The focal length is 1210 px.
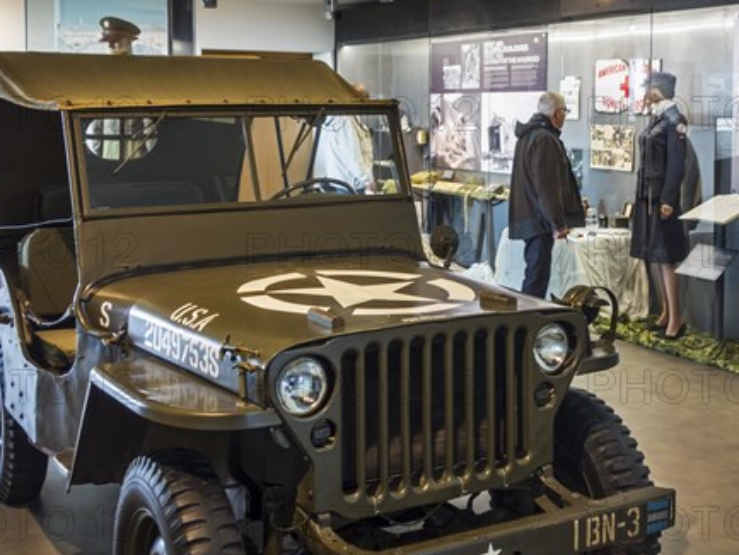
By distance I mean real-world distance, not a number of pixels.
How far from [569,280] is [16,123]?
5.38 metres

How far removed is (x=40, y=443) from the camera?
4.55 metres

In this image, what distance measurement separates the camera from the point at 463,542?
3177 mm

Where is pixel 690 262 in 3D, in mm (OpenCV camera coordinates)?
(2392, -115, 8923)

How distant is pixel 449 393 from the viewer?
3312 mm

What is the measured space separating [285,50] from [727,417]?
9.34m

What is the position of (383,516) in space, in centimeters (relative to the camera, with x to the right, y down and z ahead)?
(4, 69, 347)

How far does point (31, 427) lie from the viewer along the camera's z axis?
4627 mm

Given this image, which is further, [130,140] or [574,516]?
[130,140]

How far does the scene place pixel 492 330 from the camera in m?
3.37

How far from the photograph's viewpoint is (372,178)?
15.5 feet

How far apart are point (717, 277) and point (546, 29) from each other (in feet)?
10.3

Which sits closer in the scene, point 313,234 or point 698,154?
point 313,234

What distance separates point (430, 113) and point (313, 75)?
7.47 meters

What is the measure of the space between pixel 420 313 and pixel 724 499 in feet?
8.39

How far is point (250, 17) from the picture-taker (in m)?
14.6

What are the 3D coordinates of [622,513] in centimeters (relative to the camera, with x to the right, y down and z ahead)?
(73, 68, 343)

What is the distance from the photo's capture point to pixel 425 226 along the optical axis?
11787mm

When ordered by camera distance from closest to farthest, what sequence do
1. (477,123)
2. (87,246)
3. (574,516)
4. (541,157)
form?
(574,516)
(87,246)
(541,157)
(477,123)

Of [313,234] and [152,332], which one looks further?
[313,234]

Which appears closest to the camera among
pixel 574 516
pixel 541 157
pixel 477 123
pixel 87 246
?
pixel 574 516

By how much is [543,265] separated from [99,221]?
16.6 ft

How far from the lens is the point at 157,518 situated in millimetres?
3298
